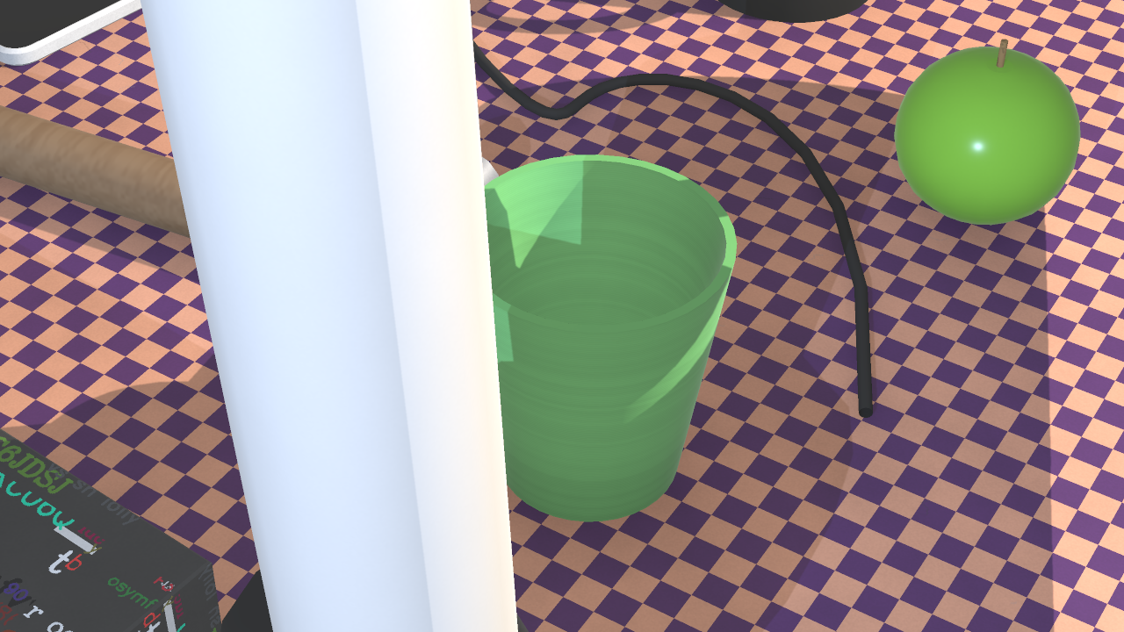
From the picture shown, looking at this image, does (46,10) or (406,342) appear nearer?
(406,342)

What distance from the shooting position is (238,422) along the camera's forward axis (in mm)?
340

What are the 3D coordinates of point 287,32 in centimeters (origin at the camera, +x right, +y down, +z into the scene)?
(-3.8, -4.0, 27.1)

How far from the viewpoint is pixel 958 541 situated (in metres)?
0.59

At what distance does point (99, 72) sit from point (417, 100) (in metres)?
0.52

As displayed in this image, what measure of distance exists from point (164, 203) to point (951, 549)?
0.962 ft

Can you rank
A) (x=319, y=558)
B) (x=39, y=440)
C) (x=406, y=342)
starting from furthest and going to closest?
(x=39, y=440) → (x=319, y=558) → (x=406, y=342)

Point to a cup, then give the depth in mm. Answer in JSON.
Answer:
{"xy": [601, 381], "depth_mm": 542}

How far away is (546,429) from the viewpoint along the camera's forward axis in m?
0.56

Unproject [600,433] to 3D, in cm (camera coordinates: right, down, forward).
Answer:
(1.1, 3.4, 56.0)

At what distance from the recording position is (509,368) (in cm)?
55.1

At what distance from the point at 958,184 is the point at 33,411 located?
0.32m

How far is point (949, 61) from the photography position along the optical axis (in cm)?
68.6

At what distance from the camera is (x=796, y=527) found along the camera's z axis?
0.59 meters

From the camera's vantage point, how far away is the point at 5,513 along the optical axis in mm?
514

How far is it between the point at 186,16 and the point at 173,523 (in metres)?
0.34

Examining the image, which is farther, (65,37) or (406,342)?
(65,37)

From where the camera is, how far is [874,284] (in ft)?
2.23
